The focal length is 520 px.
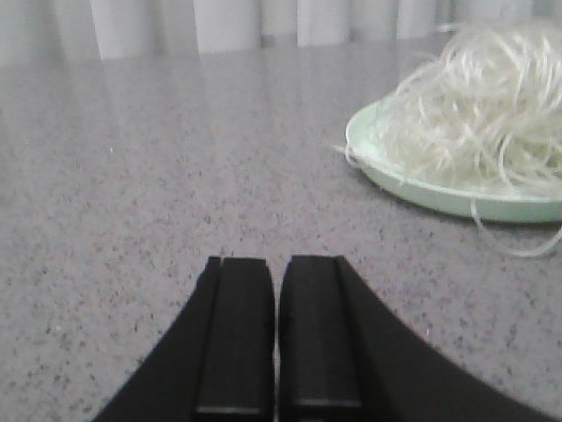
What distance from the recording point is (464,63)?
0.945ft

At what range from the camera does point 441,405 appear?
0.221 ft

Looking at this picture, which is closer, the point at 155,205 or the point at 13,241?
the point at 13,241

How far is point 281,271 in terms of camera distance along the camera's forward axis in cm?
24.9

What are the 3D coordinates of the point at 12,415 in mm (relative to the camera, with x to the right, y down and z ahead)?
(-93, 70, 187)

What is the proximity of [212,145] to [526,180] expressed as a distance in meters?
0.217

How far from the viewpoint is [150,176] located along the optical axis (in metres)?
0.352

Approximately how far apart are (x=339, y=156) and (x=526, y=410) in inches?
11.80

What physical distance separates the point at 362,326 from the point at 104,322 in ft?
0.553

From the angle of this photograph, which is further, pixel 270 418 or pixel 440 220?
pixel 440 220

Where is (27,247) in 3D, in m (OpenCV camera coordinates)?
(-0.136, 0.019, 0.285)

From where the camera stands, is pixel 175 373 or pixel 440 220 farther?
pixel 440 220

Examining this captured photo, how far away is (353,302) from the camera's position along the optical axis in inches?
3.73

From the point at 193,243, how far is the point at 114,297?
52 mm

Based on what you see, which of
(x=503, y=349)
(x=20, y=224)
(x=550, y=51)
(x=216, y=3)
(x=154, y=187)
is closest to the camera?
(x=503, y=349)

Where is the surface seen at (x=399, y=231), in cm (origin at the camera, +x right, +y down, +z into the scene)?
(6.1, 1.0, 27.4)

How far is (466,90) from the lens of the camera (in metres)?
0.283

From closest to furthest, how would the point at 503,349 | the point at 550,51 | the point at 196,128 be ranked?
the point at 503,349 < the point at 550,51 < the point at 196,128

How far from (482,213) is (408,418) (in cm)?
22.1

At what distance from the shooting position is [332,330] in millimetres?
92

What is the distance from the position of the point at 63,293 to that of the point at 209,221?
0.275ft

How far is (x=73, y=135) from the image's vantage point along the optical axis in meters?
0.435

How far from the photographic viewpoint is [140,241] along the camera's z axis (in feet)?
0.926
